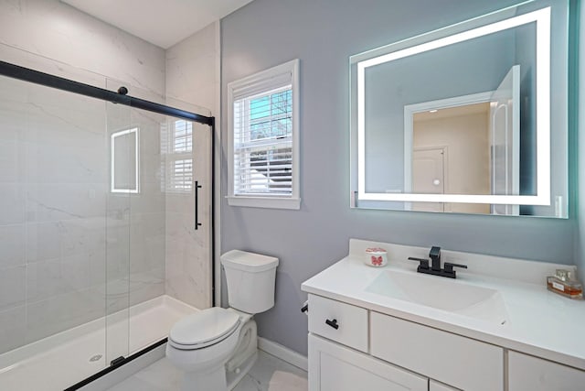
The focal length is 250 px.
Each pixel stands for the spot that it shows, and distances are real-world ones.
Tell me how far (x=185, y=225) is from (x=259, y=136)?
1.16m

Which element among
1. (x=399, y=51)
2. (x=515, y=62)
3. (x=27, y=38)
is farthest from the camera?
(x=27, y=38)

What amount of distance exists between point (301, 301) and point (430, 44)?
168cm

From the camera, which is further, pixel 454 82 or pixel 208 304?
pixel 208 304

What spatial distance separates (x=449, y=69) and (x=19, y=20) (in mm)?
2789

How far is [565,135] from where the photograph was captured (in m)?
1.00

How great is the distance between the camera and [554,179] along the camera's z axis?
1021 mm

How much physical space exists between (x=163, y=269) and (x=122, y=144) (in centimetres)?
122

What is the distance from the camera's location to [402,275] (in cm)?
122

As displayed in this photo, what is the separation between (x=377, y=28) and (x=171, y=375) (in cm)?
252

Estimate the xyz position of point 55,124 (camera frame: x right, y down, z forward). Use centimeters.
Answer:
(-180, -54, 192)

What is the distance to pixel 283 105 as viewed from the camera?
1823mm

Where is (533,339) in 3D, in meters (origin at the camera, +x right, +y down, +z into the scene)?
(0.66, 0.39, 0.69)

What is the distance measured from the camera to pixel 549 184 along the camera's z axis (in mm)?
1031

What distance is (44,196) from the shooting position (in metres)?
1.89

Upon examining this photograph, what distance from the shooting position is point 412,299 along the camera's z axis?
3.89ft

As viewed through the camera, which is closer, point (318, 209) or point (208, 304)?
point (318, 209)

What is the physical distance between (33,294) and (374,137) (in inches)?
102

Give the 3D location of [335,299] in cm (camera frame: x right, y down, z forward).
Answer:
(17, 42, 101)

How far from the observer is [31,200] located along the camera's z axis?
72.1 inches

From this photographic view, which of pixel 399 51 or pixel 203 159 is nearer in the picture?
pixel 399 51

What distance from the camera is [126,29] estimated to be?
2340mm

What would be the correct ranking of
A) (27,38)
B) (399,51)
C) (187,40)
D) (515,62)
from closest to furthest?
1. (515,62)
2. (399,51)
3. (27,38)
4. (187,40)
